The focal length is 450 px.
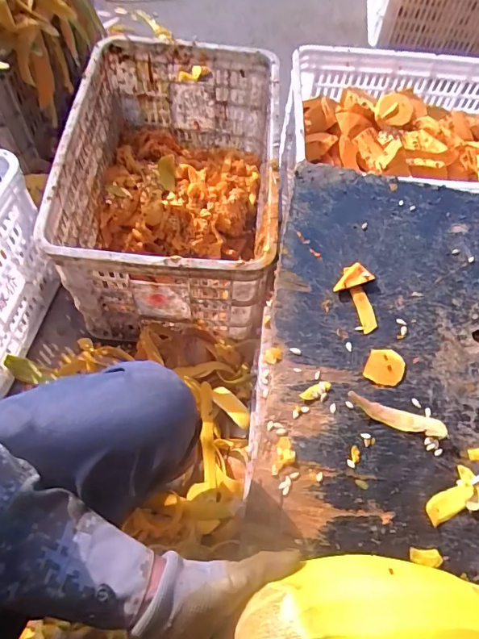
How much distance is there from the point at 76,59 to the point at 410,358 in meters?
1.073

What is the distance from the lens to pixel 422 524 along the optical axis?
1.653ft

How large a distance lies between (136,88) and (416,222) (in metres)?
0.694

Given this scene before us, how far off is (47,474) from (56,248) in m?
0.367

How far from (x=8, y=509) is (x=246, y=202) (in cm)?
77.8

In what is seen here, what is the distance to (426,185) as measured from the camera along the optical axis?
0.754m

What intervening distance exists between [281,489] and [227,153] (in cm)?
78.4

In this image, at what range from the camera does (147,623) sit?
1.209 ft

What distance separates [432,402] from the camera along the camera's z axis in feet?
1.887

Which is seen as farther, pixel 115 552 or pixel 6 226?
pixel 6 226

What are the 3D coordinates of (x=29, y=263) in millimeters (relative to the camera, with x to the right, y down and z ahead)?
(-399, -106, 858)

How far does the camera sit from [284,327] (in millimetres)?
611

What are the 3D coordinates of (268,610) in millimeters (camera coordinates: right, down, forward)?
(23, 235, 366)

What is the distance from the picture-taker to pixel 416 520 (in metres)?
0.506

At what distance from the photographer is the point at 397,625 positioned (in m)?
0.350

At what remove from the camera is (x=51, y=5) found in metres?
1.002

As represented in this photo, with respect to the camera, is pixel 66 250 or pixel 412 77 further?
pixel 412 77

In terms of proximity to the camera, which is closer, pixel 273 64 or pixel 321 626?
pixel 321 626

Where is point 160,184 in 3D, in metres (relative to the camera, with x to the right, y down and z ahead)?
(-0.162, -0.276, 0.923)

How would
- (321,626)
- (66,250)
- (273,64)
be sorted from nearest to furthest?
(321,626) → (66,250) → (273,64)

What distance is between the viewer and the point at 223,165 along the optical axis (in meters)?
1.010

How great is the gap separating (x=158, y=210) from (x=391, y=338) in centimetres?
52.1

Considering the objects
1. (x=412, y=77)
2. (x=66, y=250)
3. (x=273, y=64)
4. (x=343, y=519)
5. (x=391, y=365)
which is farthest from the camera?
(x=412, y=77)
